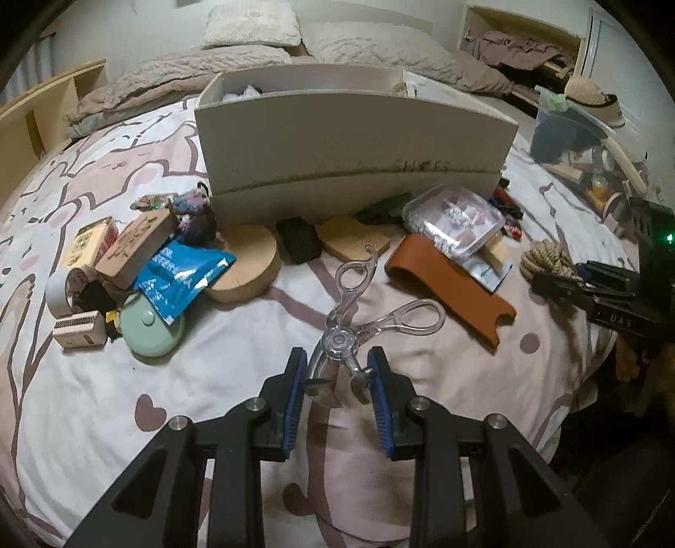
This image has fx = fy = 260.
Using depth, how far is the point at (222, 92) from the point at (312, 71)?
0.142m
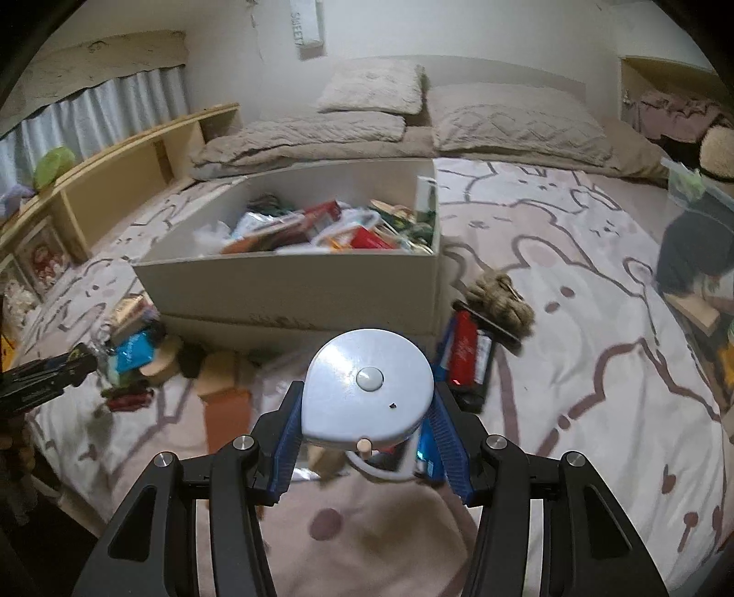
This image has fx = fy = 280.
Using depth, how far is the point at (351, 281) from the point at (434, 111)?
1.010m
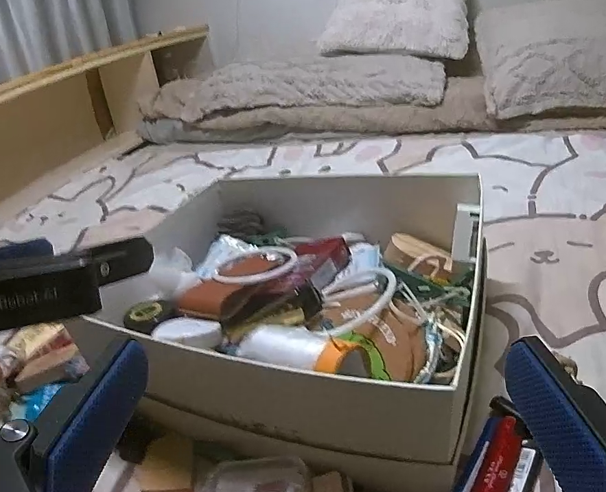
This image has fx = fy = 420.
Using depth, how far is the point at (489, 405) from the point at (142, 100)?
1.211m
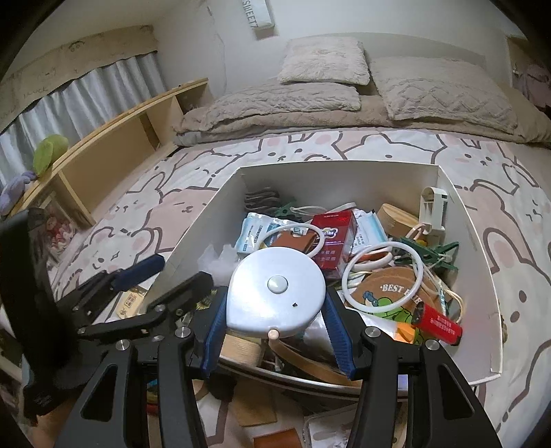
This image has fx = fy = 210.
Using depth, how far is the point at (332, 272) from the point at (433, 145)?
0.563m
